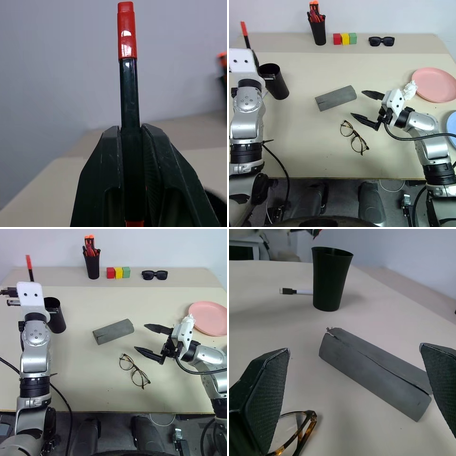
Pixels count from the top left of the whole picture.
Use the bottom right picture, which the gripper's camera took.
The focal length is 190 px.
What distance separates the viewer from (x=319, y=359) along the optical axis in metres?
0.267

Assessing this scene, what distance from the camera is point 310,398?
20.8 cm

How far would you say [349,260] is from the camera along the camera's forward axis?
350 millimetres

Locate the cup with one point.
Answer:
[330, 276]

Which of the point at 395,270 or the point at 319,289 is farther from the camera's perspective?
the point at 395,270

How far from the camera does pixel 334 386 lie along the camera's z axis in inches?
9.07

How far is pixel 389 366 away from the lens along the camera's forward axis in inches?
8.79

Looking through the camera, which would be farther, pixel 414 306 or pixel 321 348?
pixel 414 306

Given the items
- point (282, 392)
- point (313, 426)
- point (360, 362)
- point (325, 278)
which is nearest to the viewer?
point (282, 392)

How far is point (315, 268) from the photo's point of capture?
1.159 ft

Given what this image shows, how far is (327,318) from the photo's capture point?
0.372 metres

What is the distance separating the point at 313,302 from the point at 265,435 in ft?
1.243

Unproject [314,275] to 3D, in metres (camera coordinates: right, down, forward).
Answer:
(-0.055, -0.132, 0.364)

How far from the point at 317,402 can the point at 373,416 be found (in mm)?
64

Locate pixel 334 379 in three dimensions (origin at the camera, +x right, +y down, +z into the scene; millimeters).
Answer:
(-10, 48, 240)

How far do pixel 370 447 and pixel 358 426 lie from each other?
2.3 centimetres

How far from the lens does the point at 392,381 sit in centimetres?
21.6

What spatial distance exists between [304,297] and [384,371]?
0.958ft

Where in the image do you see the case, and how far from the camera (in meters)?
[376,371], 0.224 meters
